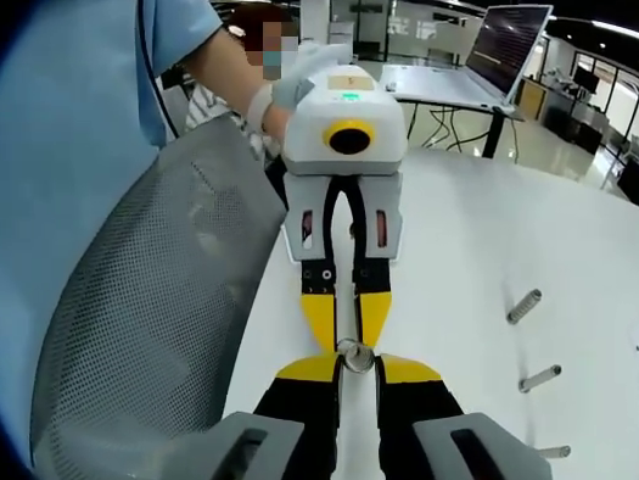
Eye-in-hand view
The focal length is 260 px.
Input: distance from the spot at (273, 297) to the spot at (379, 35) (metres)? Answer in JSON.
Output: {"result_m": 6.26}
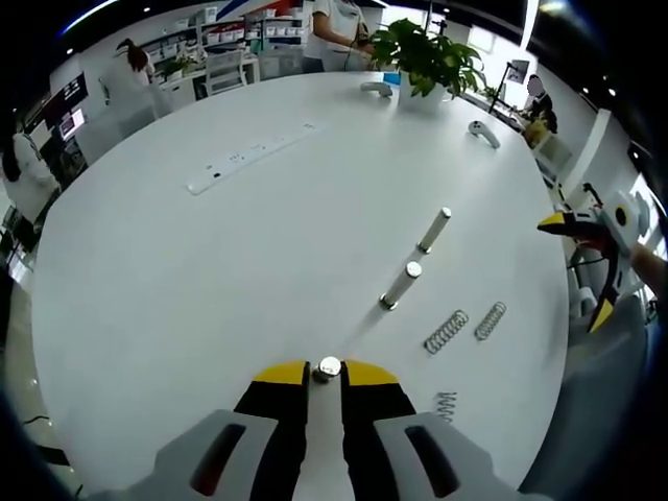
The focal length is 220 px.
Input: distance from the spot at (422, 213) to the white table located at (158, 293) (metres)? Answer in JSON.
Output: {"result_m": 0.32}
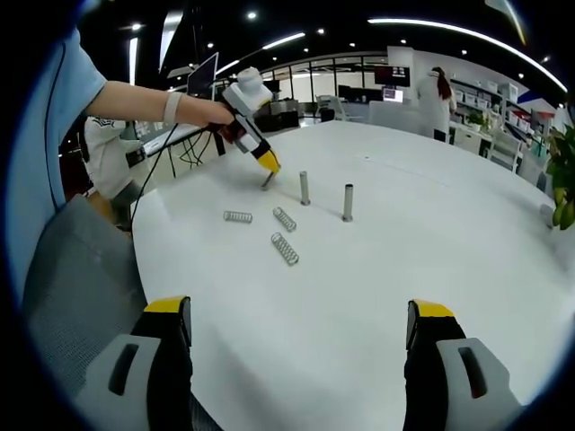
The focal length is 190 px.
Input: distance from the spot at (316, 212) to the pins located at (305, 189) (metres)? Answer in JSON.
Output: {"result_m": 0.04}
